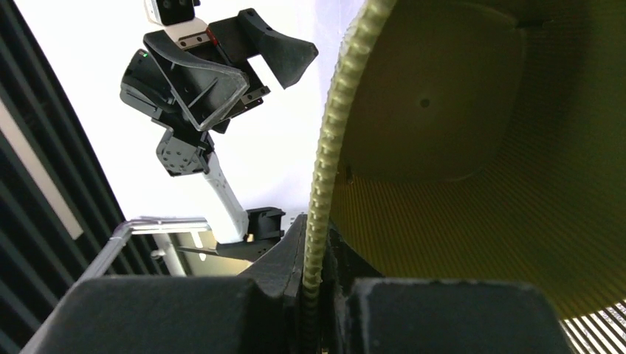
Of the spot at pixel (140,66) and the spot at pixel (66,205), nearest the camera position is the spot at pixel (140,66).
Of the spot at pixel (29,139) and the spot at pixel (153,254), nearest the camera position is the spot at pixel (29,139).
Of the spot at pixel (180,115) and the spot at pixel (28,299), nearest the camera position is the spot at pixel (180,115).
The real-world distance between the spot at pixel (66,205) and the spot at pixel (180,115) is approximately 261 centimetres.
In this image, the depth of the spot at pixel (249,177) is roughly 93 centimetres.
